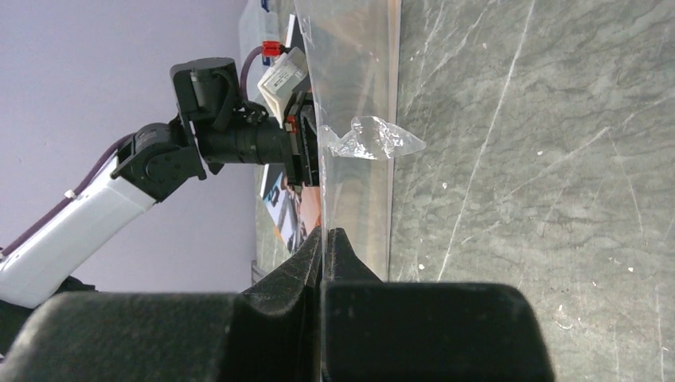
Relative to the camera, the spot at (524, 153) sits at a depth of 27.4 cm.
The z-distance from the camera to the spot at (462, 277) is 33.0 cm.
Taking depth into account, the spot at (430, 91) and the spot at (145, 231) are 69.6 cm apart.
